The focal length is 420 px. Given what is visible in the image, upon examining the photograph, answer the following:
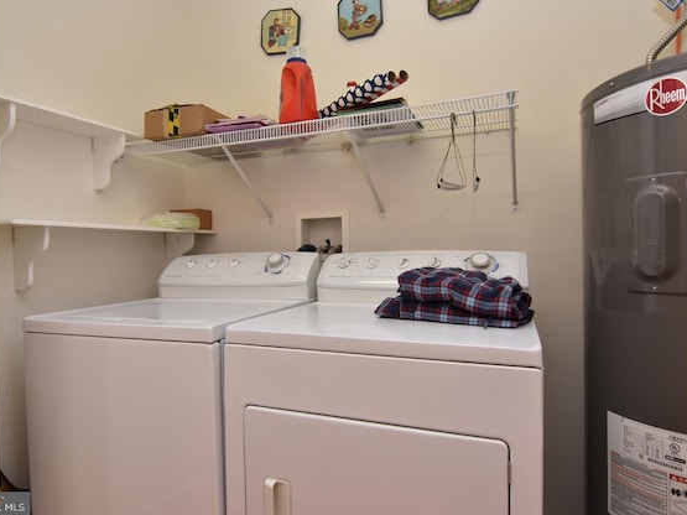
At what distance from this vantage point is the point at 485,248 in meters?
1.66

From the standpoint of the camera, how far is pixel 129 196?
1.84 m

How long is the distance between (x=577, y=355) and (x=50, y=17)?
2.24 meters

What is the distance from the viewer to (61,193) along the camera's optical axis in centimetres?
155

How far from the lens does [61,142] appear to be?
155 centimetres

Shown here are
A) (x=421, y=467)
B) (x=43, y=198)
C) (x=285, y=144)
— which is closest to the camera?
(x=421, y=467)

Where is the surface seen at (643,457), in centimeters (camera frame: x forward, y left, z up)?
(102, -72, -48)

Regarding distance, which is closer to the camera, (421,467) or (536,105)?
(421,467)

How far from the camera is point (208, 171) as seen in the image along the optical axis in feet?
6.95

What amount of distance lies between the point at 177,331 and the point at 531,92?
1490mm

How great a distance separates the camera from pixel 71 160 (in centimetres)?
159

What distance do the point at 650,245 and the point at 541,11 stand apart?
1.07m

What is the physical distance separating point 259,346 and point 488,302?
1.83ft

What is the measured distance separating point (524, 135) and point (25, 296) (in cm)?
187

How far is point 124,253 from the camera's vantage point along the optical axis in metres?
1.85

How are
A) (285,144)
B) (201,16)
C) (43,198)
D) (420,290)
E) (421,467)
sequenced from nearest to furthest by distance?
(421,467)
(420,290)
(43,198)
(285,144)
(201,16)

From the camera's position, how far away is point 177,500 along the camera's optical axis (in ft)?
3.47

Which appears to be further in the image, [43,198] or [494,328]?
[43,198]

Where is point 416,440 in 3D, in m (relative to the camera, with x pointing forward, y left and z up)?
(0.86, -0.15, -0.37)

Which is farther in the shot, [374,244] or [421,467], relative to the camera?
[374,244]

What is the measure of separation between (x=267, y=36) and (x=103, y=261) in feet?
4.13

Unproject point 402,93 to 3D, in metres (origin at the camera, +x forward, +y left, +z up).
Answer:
(1.78, -0.25, 0.69)

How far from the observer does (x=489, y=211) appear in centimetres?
166
